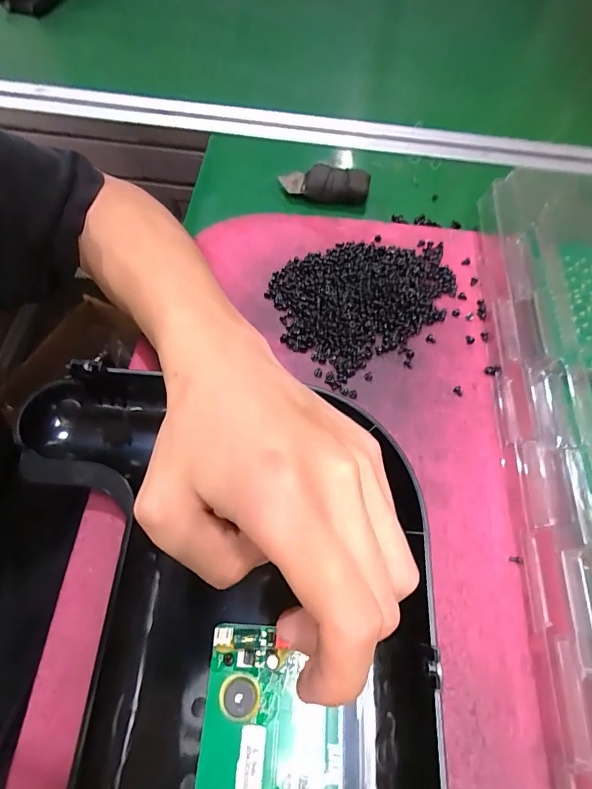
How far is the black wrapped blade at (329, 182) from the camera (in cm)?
35.1
